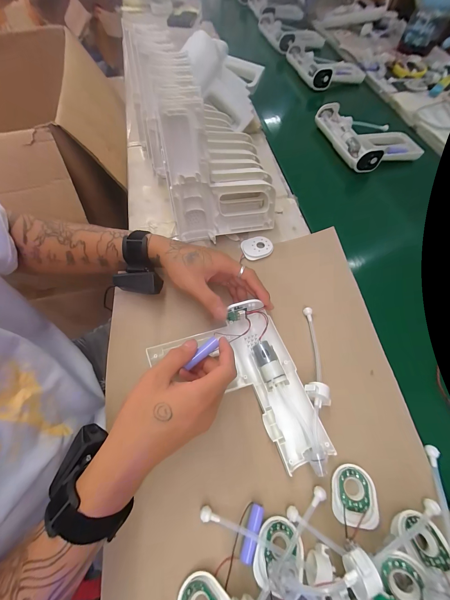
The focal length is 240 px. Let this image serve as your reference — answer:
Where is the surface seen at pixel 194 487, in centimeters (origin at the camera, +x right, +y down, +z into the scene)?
(-3.7, 22.9, 29.0)

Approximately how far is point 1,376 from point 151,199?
15.49 inches

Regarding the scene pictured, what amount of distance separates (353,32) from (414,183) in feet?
2.315

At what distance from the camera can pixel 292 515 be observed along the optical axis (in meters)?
0.264

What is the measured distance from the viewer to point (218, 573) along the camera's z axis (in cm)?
24.6

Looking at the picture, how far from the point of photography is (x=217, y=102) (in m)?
0.529

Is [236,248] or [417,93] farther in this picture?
[417,93]

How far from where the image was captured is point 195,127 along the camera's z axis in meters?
0.333

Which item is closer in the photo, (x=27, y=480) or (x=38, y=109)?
(x=27, y=480)

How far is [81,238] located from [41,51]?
580 mm

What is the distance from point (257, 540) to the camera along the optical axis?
24.9 centimetres

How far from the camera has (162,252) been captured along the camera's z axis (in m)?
0.341

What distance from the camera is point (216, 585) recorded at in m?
0.237

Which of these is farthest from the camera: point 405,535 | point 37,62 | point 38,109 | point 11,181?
point 38,109

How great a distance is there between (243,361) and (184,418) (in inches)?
5.84

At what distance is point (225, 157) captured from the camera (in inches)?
17.07

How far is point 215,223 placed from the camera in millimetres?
431

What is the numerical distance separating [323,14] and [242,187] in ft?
3.436

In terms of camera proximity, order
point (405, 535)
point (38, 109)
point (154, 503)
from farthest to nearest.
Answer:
point (38, 109) > point (154, 503) > point (405, 535)

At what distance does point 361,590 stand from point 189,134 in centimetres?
53.5

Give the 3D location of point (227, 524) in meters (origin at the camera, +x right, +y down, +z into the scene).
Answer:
(0.003, 0.244, 0.258)

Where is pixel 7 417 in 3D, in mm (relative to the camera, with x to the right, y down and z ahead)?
(-226, 122, 247)
